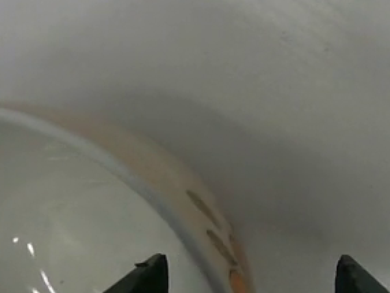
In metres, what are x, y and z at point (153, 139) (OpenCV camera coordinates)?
(-0.012, -0.002, 0.168)

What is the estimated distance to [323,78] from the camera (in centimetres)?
14.7

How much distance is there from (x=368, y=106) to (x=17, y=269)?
0.122 metres

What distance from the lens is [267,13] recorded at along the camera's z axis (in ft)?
0.490

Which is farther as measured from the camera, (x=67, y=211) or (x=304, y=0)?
(x=67, y=211)

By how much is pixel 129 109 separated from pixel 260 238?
0.056 metres

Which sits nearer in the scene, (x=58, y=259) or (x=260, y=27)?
(x=260, y=27)

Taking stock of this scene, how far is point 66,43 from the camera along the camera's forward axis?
0.565 ft

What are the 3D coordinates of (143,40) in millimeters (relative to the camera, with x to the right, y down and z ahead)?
(-14, -30, 164)

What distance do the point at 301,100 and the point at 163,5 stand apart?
48 mm

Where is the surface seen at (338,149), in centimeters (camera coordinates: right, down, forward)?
(4.1, 0.1, 15.0)

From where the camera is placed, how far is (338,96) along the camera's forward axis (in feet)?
0.482

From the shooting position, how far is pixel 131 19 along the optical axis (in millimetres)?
164

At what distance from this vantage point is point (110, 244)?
17.7 centimetres

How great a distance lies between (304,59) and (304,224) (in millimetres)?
48

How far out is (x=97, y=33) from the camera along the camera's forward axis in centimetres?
16.8

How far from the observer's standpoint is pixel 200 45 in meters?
0.158

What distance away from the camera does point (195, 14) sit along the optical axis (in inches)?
6.17

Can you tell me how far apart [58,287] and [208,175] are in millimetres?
65

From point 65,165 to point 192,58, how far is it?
0.051 metres
